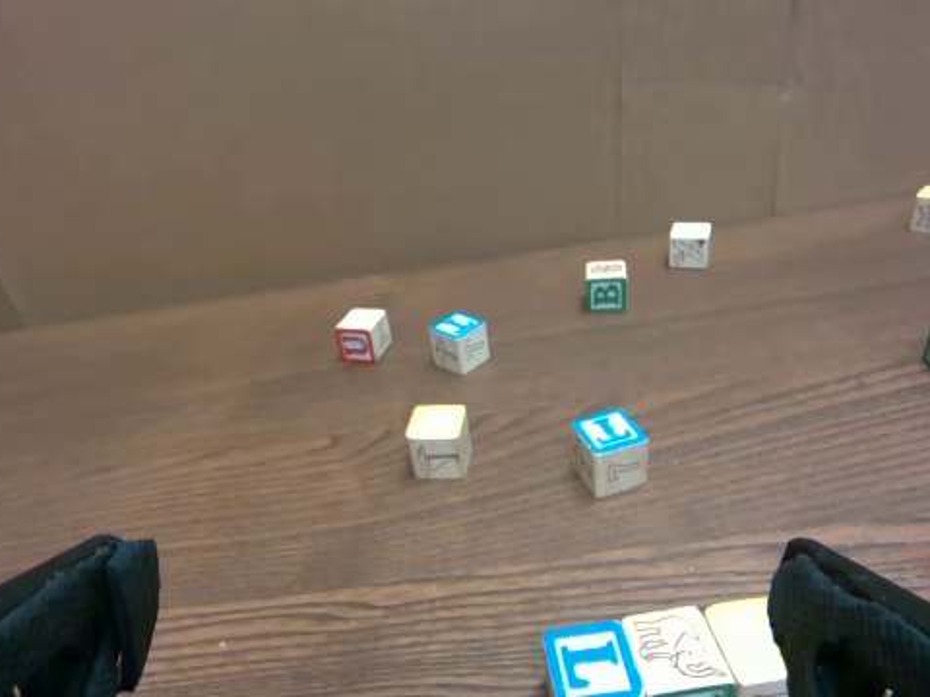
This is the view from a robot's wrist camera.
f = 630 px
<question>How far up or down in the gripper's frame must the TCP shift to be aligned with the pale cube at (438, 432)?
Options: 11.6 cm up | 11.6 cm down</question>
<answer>11.6 cm down</answer>
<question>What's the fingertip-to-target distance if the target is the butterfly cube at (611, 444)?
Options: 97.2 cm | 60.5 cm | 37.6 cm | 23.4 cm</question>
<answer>23.4 cm</answer>
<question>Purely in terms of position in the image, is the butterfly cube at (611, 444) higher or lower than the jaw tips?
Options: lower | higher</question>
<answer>higher</answer>
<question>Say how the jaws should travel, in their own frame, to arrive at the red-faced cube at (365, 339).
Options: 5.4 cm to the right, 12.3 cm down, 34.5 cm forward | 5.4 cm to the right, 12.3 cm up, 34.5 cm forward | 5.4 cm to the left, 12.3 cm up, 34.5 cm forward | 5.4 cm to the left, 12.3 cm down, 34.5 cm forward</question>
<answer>5.4 cm to the left, 12.3 cm down, 34.5 cm forward</answer>
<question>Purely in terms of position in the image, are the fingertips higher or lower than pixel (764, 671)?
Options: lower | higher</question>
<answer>higher</answer>
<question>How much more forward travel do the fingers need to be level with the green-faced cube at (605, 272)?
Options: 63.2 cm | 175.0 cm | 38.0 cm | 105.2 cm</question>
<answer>38.0 cm</answer>
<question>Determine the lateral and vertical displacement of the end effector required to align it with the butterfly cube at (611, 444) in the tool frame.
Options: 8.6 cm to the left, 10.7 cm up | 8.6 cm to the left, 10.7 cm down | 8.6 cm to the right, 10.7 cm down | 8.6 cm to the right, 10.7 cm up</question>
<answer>8.6 cm to the right, 10.7 cm down</answer>
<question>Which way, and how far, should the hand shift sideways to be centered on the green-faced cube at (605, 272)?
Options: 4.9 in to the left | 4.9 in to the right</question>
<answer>4.9 in to the right</answer>
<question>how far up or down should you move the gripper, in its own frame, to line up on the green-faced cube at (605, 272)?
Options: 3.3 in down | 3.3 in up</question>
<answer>3.3 in down</answer>
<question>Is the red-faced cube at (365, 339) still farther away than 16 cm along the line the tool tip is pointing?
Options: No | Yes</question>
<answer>Yes</answer>
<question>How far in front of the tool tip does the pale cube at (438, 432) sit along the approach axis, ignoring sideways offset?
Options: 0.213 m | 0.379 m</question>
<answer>0.213 m</answer>
